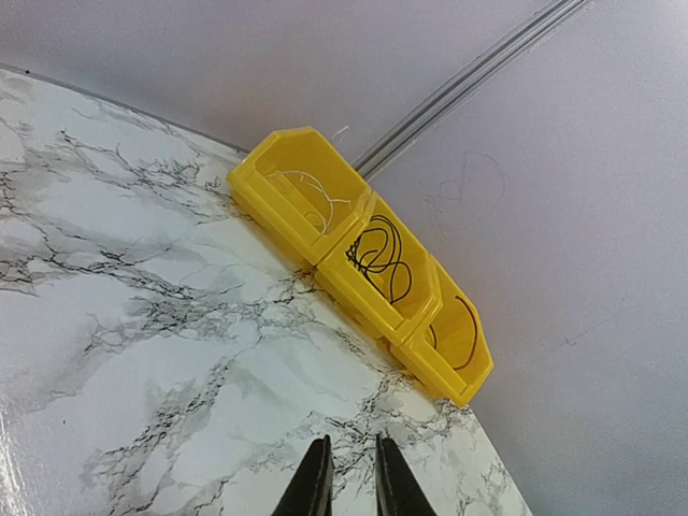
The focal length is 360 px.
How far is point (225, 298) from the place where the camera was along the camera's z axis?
0.856 feet

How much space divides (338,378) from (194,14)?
14.82 inches

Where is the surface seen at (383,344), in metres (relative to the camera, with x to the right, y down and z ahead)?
(0.037, 0.090, 0.405)

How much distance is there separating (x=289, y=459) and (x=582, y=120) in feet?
2.006

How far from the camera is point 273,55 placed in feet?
1.224

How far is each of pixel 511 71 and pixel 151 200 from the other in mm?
601

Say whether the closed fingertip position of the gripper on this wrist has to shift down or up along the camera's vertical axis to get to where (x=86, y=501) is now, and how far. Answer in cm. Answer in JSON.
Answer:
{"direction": "down", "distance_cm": 4.9}

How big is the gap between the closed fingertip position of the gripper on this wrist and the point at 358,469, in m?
0.186

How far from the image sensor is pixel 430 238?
60.2 centimetres

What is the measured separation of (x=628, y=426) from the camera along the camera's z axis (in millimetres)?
407

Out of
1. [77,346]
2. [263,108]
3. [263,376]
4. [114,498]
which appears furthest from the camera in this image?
[263,108]

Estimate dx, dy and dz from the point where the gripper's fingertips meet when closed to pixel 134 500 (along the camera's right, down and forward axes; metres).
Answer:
(-0.100, 0.055, 0.030)

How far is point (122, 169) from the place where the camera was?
0.246 metres

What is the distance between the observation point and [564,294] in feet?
1.586

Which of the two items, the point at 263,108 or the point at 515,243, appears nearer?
the point at 263,108

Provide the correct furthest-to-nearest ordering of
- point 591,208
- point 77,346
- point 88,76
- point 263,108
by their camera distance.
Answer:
point 591,208, point 263,108, point 88,76, point 77,346

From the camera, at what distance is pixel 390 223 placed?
0.484 meters

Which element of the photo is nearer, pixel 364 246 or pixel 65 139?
pixel 65 139

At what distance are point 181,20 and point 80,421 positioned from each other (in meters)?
0.351

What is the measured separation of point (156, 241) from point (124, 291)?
57 mm

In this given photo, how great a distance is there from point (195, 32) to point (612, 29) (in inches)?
26.41

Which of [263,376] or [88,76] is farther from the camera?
[88,76]

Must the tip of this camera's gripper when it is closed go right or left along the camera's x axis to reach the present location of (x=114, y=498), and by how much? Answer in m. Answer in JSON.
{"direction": "left", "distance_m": 0.107}

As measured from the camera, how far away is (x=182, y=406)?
0.582 feet

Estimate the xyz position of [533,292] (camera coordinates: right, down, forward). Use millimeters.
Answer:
(281, 43, 509)

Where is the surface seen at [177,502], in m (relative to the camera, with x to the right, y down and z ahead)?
(-0.085, 0.116, 0.138)

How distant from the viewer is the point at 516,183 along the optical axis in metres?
0.532
